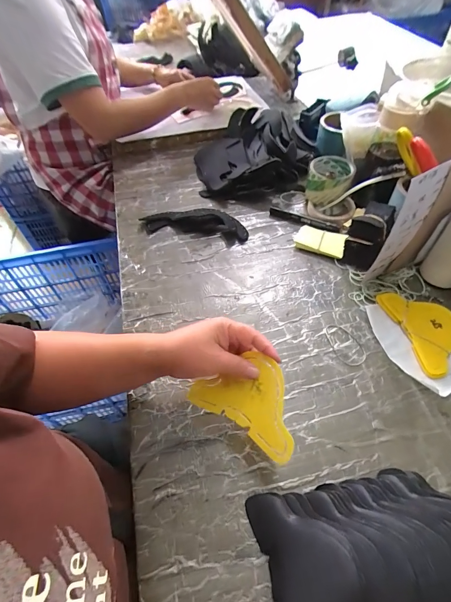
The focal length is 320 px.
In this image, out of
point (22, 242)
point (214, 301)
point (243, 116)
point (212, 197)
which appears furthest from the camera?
point (22, 242)

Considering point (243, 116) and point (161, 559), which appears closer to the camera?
point (161, 559)

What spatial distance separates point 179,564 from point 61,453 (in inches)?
7.03

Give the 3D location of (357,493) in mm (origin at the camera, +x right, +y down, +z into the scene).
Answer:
(141, 205, 340)

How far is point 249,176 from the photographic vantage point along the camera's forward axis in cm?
67.0

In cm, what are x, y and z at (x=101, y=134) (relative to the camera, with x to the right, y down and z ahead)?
(-30.8, -41.1, 78.7)

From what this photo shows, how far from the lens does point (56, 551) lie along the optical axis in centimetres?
21.3

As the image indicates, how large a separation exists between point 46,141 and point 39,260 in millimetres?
309

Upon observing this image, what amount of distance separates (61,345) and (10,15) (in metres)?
0.592

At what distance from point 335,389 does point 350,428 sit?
51mm

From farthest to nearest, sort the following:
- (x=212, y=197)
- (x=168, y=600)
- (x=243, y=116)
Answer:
1. (x=243, y=116)
2. (x=212, y=197)
3. (x=168, y=600)

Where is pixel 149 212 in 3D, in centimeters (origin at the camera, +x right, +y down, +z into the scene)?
(-16.2, -19.0, 68.2)

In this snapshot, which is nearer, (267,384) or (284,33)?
(267,384)

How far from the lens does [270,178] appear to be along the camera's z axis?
67.3cm

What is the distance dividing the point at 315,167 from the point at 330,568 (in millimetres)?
640

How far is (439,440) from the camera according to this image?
15.28 inches

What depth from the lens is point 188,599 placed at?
302 mm

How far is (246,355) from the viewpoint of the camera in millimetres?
374

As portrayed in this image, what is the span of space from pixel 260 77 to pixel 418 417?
1.168 metres

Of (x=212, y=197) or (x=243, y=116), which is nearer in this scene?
(x=212, y=197)

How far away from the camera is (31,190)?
50.17 inches

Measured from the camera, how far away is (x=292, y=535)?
32.2 cm

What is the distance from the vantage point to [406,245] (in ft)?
1.595
